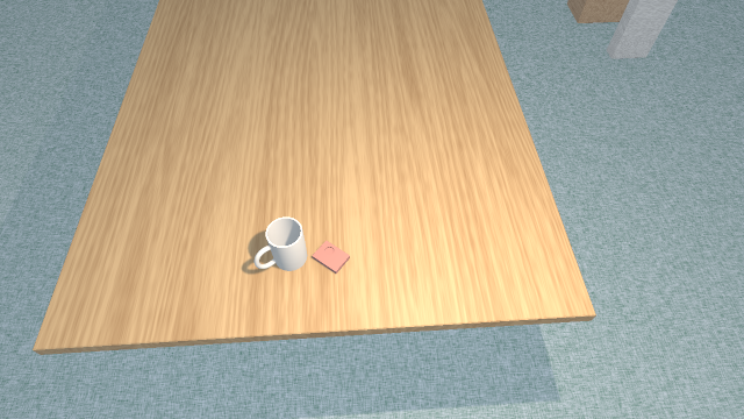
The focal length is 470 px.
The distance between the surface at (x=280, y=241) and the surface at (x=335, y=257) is 121 mm.
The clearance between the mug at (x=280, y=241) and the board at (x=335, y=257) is 11 mm.
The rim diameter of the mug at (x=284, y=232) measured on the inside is 65 mm.
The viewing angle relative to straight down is 36°.
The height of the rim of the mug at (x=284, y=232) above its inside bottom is 92 mm.
